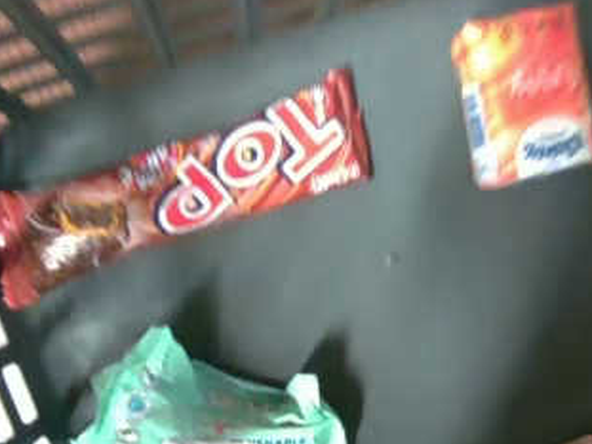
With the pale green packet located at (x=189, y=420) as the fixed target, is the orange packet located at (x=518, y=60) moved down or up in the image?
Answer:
down
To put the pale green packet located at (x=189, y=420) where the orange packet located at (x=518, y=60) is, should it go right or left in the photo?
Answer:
right
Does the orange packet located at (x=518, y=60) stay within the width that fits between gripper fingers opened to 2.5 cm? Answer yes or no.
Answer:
no
